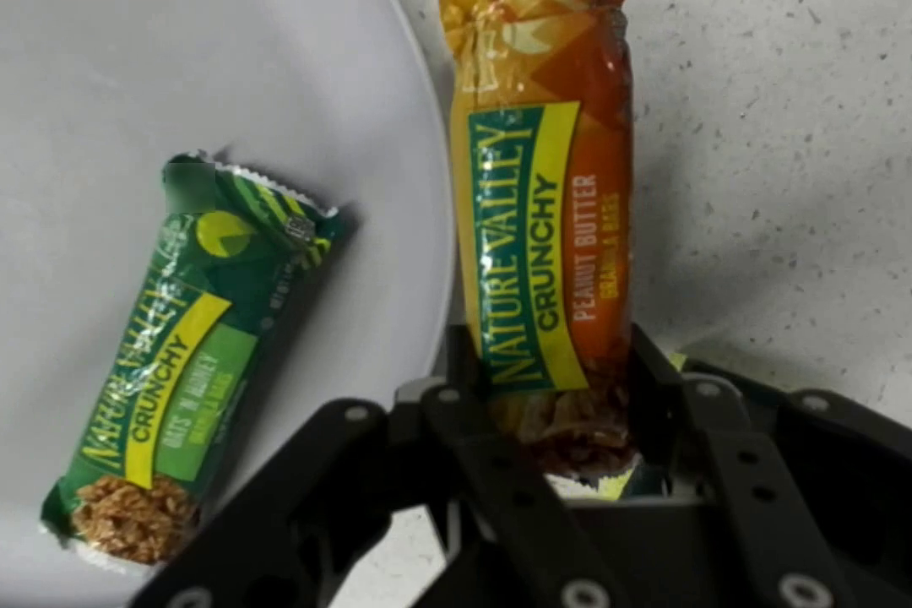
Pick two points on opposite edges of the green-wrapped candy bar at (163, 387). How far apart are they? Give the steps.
Physical size ≈ 13.4 cm
Edges: (84, 554), (263, 177)
Size in the image = sqrt((263 - 84)^2 + (554 - 177)^2) = 417 px
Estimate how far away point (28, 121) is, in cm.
18.1
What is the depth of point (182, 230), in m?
0.17
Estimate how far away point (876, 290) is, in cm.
21.4
